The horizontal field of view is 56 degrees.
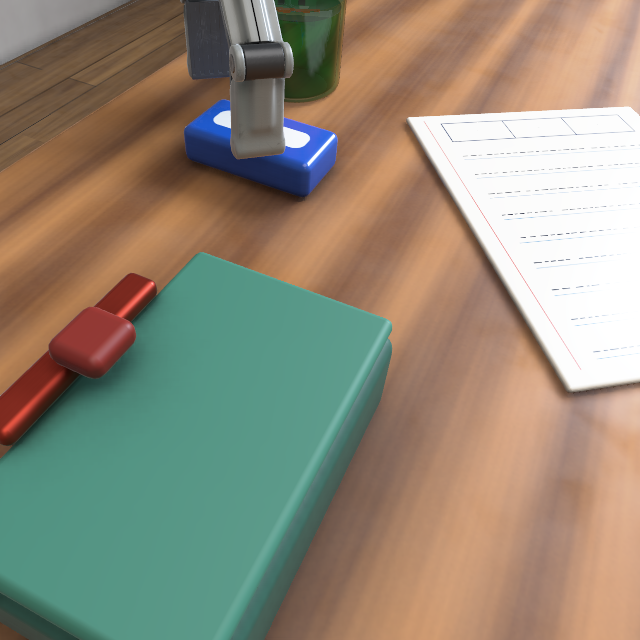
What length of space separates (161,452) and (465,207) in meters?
0.244

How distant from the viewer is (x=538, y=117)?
435 millimetres

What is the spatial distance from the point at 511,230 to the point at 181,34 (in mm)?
2241

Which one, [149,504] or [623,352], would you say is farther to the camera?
[623,352]

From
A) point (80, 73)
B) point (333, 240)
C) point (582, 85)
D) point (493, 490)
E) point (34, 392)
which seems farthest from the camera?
point (80, 73)

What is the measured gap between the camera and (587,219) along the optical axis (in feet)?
1.162

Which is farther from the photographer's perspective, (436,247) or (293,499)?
(436,247)

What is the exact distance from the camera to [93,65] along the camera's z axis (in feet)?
6.653

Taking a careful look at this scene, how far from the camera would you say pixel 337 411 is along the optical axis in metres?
0.193

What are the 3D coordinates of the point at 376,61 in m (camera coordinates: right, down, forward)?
(0.046, -0.211, 0.490)

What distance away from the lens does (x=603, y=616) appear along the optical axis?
0.205m

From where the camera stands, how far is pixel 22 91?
1.879 meters

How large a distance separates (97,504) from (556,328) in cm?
22.1

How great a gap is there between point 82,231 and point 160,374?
0.521 ft

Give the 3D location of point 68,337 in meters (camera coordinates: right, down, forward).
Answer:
(-0.077, 0.005, 0.184)

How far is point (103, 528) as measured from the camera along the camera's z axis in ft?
0.535

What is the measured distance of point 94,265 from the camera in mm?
306

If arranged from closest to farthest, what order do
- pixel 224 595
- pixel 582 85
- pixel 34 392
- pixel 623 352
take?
pixel 224 595
pixel 34 392
pixel 623 352
pixel 582 85

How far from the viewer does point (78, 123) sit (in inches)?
15.61

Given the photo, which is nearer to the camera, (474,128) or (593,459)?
(593,459)

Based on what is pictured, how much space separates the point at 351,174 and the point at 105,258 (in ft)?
0.519

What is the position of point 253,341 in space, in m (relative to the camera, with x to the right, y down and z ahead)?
(-0.023, 0.008, 0.212)

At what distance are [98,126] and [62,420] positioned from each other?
27.1 cm
